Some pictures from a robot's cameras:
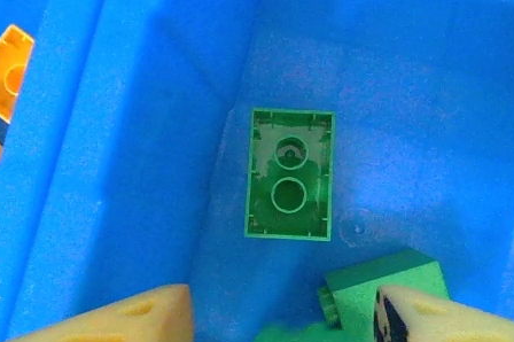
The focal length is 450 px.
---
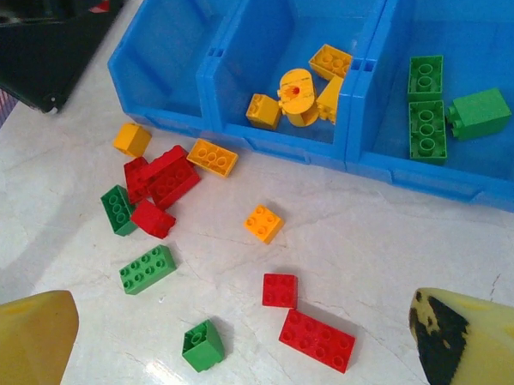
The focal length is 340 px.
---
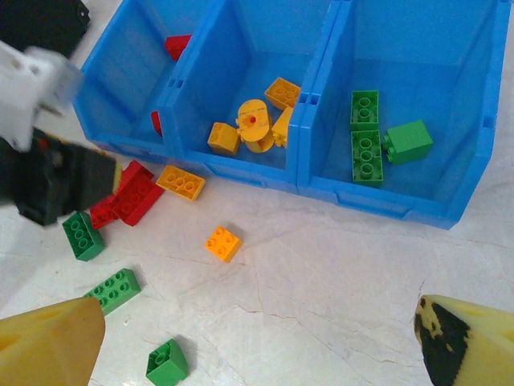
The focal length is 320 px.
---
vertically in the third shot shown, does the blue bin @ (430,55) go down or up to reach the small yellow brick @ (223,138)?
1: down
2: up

1

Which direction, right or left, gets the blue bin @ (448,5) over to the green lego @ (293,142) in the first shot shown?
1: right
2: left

2

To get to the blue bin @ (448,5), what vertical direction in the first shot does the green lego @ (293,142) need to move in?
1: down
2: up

2

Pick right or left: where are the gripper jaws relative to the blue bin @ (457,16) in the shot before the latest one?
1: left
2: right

1

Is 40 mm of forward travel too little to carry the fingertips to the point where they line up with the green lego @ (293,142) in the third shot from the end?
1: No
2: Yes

2

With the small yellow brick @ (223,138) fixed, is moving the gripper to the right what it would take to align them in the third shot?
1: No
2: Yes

1

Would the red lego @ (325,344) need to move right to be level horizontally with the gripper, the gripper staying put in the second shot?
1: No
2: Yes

1

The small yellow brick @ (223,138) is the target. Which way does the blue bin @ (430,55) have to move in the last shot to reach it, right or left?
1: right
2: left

2

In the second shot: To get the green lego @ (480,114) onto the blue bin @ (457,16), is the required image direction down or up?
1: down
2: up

2

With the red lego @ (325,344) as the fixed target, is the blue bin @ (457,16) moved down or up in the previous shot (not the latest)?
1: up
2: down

2

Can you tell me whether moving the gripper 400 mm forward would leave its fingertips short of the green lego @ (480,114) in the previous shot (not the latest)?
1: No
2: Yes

1

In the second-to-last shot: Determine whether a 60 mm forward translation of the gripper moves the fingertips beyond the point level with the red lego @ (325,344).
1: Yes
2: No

2

